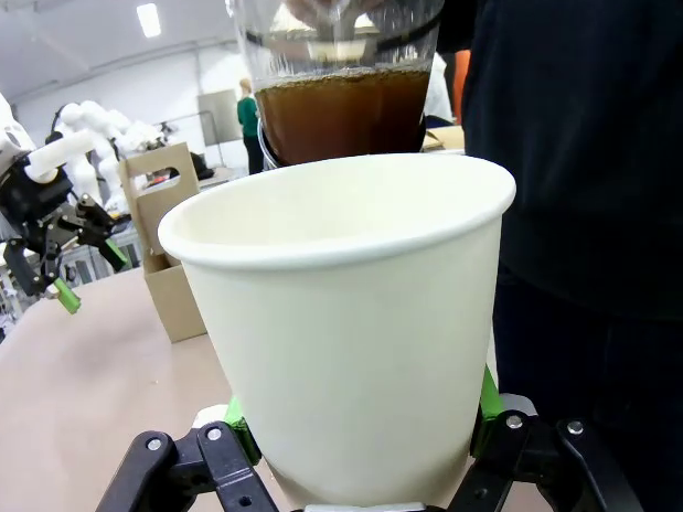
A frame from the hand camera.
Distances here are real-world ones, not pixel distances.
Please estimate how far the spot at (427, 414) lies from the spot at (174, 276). 15.9 inches
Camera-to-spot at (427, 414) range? 3.2 inches
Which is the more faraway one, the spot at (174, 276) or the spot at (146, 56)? the spot at (146, 56)
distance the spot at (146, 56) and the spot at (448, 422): 253.7 inches
